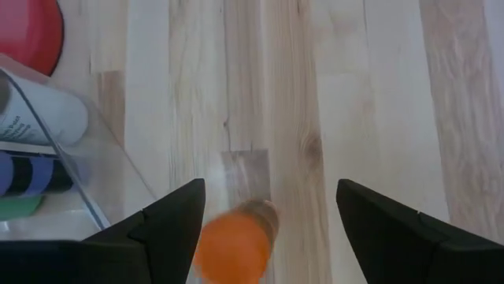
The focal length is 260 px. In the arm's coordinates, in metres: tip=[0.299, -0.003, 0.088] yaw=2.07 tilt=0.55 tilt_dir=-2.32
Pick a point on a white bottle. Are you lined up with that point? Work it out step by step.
White bottle: pixel (60, 109)
Going straight down, the gripper lands at: (290, 188)
Gap right in the picture ≈ -0.184 m
Gap up in the picture ≈ 0.065 m
Picture right, in the arm's axes = (cos(yaw), sin(yaw)) = (cos(2.07), sin(2.07)) = (-0.479, 0.878)
Picture up, in the arm's axes = (-sin(yaw), cos(yaw)) = (-0.878, -0.479)
Move = gap right × picture right + gap up × picture up = -0.184 × (-0.479, 0.878) + 0.065 × (-0.878, -0.479) = (0.031, -0.193) m
New position = tip + move = (0.299, -0.003) + (0.031, -0.193) = (0.330, -0.196) m
Distance to move = √(0.031² + (-0.193)²) = 0.195 m
Lined up (within 0.02 m)? 0.195 ≥ 0.02, so no
